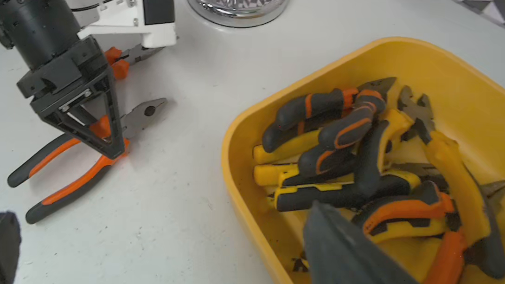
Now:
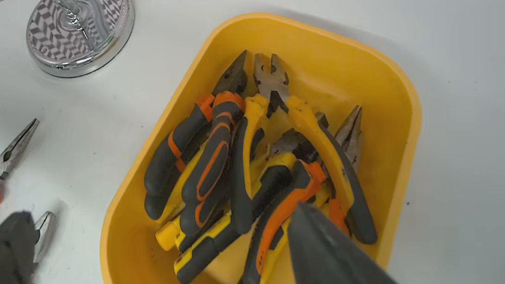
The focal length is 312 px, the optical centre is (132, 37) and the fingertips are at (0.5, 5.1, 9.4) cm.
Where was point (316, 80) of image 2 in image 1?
[463, 139]
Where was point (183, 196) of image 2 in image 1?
[320, 138]
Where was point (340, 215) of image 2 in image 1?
[459, 246]
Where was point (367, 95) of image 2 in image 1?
out of view
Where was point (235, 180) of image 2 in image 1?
[366, 156]
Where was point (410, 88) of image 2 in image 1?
out of view
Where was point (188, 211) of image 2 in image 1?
[315, 152]
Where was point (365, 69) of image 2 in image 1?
out of view
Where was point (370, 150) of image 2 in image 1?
out of view
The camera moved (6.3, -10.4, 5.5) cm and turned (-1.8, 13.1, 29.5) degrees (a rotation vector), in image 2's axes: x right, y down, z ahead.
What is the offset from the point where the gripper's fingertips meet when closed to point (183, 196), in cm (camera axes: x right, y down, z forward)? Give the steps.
Same point in image 1: (320, 138)
Lens distortion: small
Without the rotation = (320, 138) rotated by (1.8, -13.1, -29.5) degrees = (254, 41)
Disparity in y = 41 − 196 = -155 px
Pixels from centre = 41 − 37 = 4 px
Depth = (focal length × move down − pixels from centre × move ahead) ÷ disparity = (312 × (-10.4) − 4 × 5.5) ÷ (-155) = (-3244.8 − 22) ÷ (-155) = -3266.8 ÷ (-155) = 21.1 cm
Right of the camera ≈ 3.4 cm
Down from the camera ≈ 10.0 cm
From the fingertips = (right, down, depth) − fingertips = (3.4, 10.0, 21.1) − (0.5, 5.1, 9.4) = (2.9, 4.9, 11.7) cm
Would the fingertips close on that exact spot? no
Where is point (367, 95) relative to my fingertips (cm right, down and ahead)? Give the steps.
Same point in image 1: out of view, so can't triangulate
Estimated depth ≈ 26.0 cm
Right of the camera ≈ 19.6 cm
Down from the camera ≈ 4.5 cm
From the fingertips = (right, down, depth) − fingertips = (19.6, 4.5, 26.0) − (0.5, 5.1, 9.4) = (19.1, -0.6, 16.6) cm
Would the fingertips close on that exact spot? no
